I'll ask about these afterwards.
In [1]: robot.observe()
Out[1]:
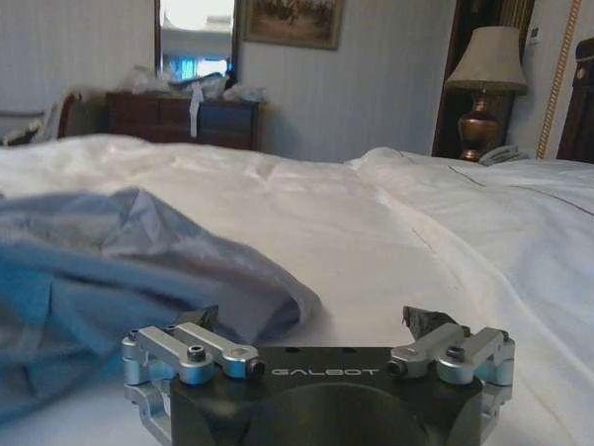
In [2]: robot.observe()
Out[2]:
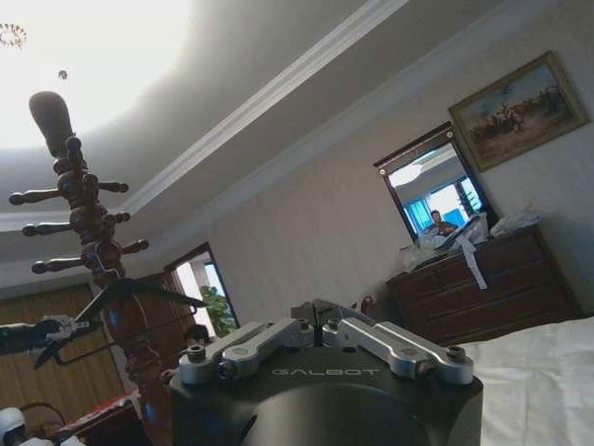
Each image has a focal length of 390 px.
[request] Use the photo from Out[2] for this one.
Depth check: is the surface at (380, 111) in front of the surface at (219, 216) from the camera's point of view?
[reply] yes
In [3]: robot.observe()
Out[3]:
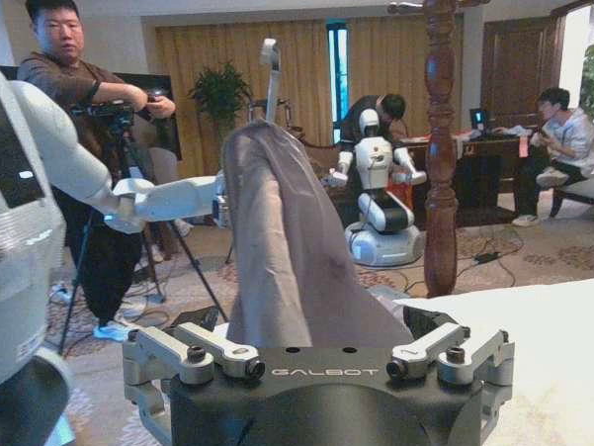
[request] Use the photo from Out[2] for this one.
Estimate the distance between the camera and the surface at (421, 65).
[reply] 340 centimeters
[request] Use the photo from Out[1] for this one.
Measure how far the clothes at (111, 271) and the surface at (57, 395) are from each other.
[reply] 7 centimeters
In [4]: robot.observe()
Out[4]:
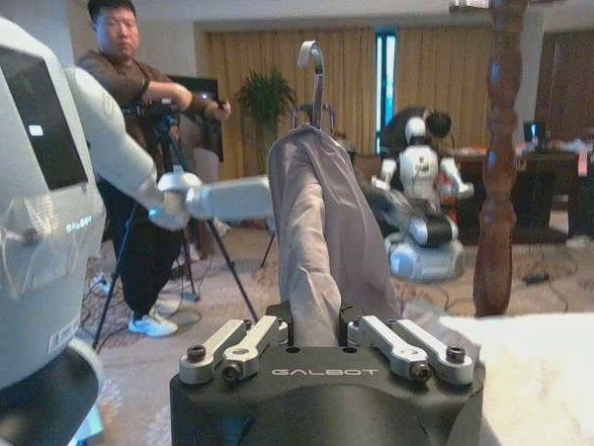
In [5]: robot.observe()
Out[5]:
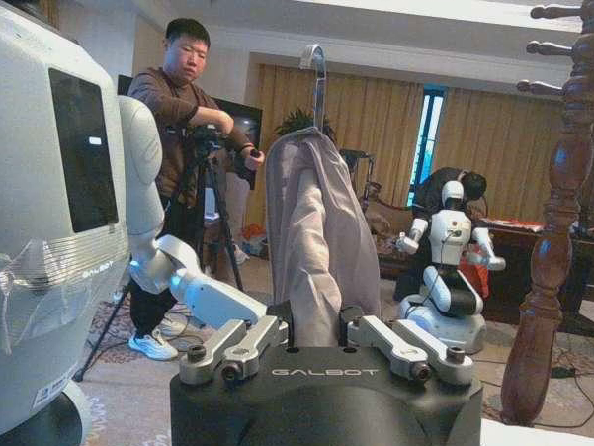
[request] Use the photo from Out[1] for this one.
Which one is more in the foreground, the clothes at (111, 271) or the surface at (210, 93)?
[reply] the clothes at (111, 271)
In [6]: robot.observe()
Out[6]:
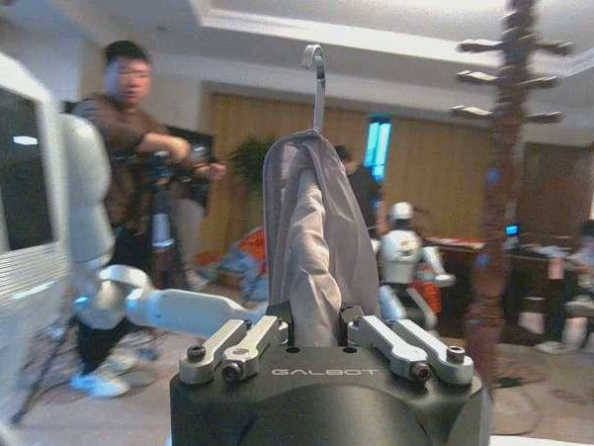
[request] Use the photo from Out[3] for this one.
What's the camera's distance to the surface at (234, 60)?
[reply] 457 centimeters
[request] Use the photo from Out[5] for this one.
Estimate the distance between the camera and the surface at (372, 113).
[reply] 483 centimeters
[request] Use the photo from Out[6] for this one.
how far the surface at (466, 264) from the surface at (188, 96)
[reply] 333 centimeters
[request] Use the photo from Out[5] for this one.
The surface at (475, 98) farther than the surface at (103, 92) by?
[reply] 437 centimeters
